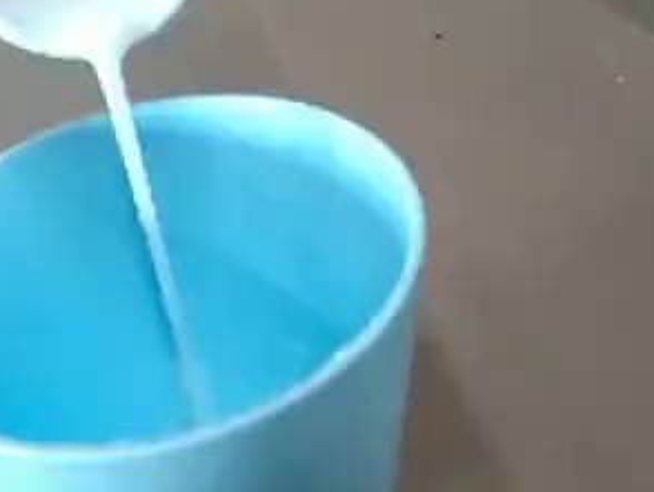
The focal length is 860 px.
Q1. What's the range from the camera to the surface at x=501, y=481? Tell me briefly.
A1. Looks like 17.8 centimeters.

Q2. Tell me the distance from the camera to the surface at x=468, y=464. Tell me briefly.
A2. It's roughly 18.2 centimeters from the lens.

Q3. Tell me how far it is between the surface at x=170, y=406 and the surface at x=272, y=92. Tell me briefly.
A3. Around 18.0 centimeters.

